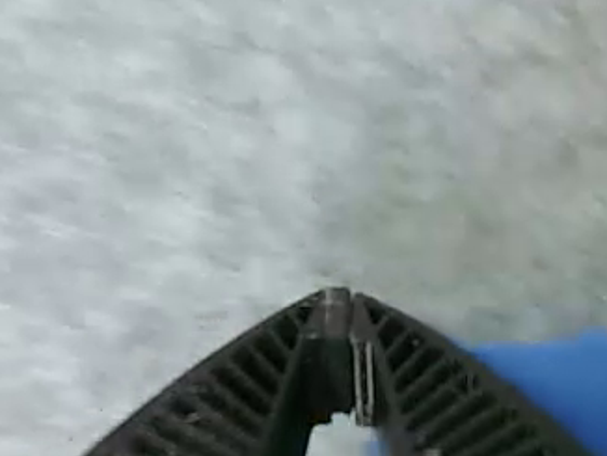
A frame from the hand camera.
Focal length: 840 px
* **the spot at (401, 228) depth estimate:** 16 centimeters
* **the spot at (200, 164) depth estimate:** 15 centimeters
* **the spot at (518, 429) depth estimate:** 10 centimeters
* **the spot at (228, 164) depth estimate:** 15 centimeters
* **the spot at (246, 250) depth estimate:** 16 centimeters
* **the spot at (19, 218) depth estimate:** 15 centimeters
